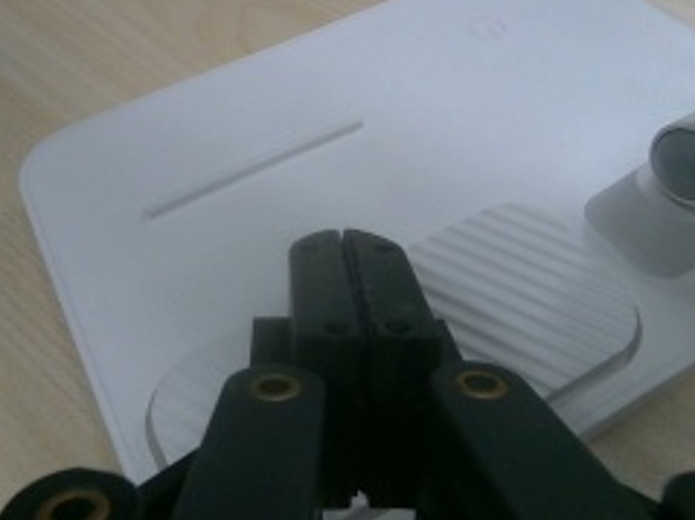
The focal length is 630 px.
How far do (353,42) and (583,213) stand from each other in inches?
3.34

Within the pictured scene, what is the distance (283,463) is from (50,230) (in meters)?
0.113

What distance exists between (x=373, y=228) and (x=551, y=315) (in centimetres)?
4.3

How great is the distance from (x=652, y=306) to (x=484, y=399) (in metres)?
0.069

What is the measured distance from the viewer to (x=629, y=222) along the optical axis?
0.128 meters

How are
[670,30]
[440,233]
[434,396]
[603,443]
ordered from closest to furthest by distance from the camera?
1. [434,396]
2. [603,443]
3. [440,233]
4. [670,30]

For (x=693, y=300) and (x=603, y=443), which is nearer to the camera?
(x=603, y=443)

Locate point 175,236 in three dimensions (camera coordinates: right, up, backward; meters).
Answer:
(-0.038, 0.005, -0.137)

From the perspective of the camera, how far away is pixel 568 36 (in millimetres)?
186

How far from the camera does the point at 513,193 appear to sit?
0.468 ft

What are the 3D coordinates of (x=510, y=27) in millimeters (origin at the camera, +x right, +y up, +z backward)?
(47, 68, -188)

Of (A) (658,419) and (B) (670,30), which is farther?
(B) (670,30)

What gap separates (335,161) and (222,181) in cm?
2.8

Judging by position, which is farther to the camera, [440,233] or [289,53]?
[289,53]

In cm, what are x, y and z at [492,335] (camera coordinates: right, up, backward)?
(2.3, -1.2, -10.5)

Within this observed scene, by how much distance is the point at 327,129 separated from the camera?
163 mm

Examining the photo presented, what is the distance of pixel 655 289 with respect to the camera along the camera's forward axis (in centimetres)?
12.9

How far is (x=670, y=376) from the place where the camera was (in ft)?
0.409

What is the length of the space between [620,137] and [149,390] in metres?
0.123

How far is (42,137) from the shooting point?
168 mm

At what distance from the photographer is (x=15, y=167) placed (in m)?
0.162

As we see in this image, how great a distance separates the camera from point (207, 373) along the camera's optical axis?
0.327 feet

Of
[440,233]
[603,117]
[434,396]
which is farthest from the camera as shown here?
[603,117]
